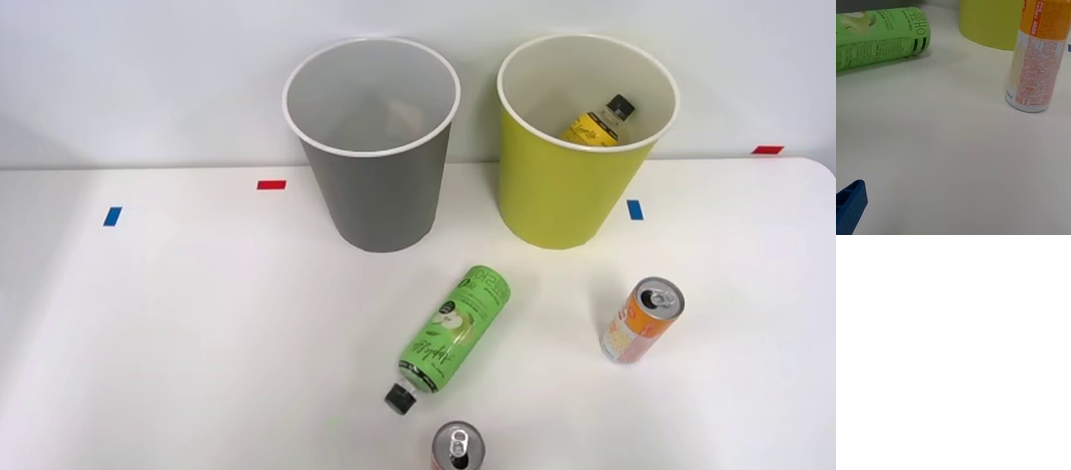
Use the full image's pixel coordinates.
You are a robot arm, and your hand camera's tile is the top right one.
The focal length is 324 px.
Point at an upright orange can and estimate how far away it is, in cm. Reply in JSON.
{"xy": [1040, 47], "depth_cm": 32.1}
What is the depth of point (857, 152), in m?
0.270
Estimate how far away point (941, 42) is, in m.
0.507
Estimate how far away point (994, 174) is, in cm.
27.1
